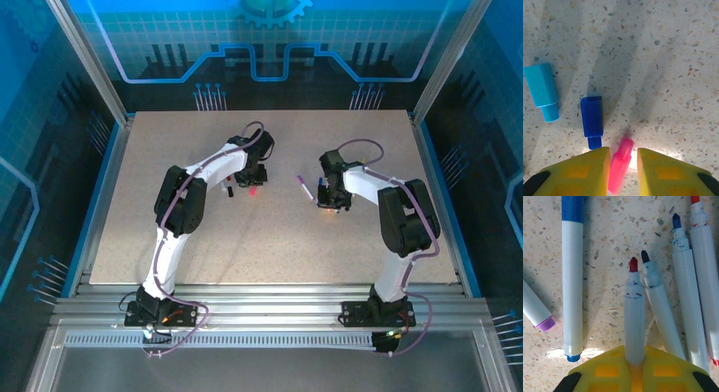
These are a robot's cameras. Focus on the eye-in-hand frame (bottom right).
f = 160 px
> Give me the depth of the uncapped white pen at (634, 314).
Around 6.5 centimetres.
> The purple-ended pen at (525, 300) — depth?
Around 8.7 centimetres.
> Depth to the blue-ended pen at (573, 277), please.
Around 7.8 centimetres.
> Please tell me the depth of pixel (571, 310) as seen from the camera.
Around 8.3 centimetres.
